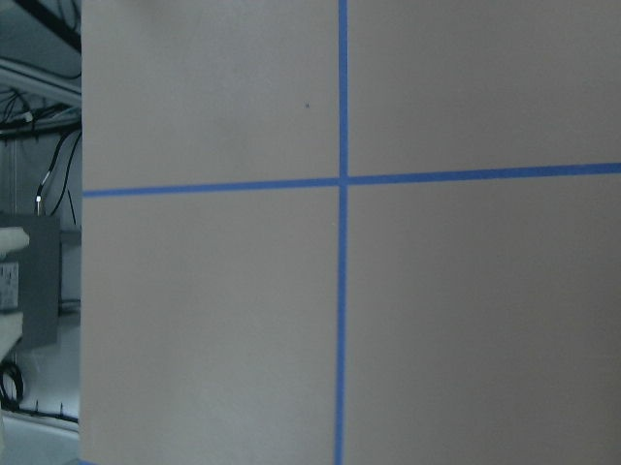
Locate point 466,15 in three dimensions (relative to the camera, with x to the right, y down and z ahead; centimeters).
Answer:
(15.2, -21.4, 43.8)

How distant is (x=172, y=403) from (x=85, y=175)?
0.340 m

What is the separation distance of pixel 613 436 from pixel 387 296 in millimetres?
223

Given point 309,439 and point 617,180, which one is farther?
point 309,439

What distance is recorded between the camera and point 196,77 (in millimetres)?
569

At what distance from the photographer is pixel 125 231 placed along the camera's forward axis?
61.1cm

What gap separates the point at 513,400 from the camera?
41.1 centimetres

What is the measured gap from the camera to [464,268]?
17.01 inches

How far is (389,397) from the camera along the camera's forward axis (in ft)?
1.500

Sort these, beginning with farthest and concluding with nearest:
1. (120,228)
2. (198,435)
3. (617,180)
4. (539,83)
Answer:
(120,228) > (198,435) > (539,83) > (617,180)

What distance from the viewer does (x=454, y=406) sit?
16.98 inches

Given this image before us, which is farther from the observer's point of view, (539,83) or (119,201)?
(119,201)

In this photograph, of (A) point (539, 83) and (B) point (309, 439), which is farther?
(B) point (309, 439)

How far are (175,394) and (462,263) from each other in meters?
0.387

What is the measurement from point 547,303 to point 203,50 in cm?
48.2

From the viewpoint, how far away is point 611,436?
14.89 inches

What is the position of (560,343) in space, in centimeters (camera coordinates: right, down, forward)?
(22.1, 9.7, 39.7)

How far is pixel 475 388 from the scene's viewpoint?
16.70 inches

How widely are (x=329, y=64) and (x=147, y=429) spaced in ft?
1.667

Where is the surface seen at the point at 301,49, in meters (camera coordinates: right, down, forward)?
(-0.011, -0.209, 0.510)

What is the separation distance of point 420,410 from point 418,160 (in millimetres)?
249

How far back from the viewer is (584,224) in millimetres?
393

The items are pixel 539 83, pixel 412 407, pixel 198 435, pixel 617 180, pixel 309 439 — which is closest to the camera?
pixel 617 180
